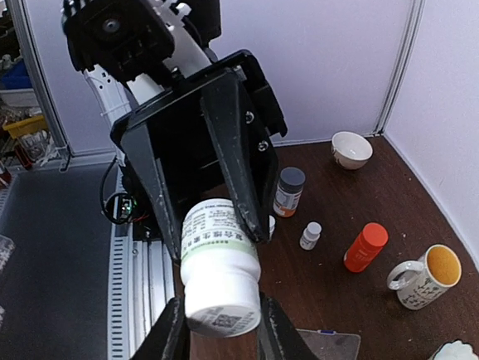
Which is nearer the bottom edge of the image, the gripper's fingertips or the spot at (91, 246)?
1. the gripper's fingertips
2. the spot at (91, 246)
1

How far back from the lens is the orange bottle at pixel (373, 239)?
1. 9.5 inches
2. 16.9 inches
2

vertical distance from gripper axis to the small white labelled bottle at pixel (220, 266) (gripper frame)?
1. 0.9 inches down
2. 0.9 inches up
2

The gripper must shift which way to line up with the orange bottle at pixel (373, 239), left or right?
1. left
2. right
2

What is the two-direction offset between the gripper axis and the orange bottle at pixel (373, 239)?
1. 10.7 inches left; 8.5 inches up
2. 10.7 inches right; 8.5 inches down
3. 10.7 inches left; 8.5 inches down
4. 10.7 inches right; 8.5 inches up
2

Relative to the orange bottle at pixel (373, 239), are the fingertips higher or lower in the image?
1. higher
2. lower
2

